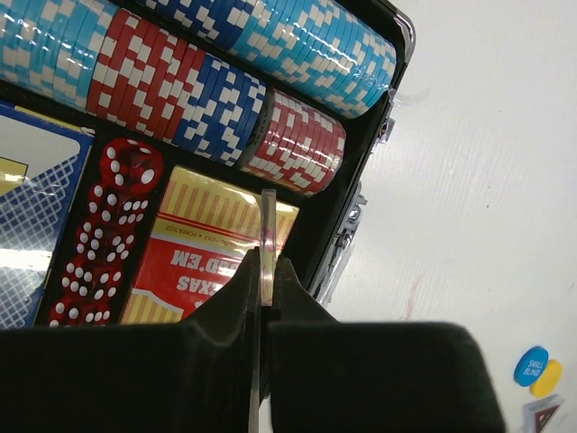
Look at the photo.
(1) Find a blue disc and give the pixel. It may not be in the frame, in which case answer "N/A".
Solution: (531,364)
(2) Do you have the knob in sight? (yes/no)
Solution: No.
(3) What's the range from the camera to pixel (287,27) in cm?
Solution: 13.3 centimeters.
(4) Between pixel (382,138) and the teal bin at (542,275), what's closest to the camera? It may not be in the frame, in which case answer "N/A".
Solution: N/A
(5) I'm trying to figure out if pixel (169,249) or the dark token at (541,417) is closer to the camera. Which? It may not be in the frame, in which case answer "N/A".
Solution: Pixel (169,249).
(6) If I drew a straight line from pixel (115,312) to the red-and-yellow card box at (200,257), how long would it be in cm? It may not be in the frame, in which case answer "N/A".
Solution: 4.7 centimeters.
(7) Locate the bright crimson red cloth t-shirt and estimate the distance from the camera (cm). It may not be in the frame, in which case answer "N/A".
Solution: N/A
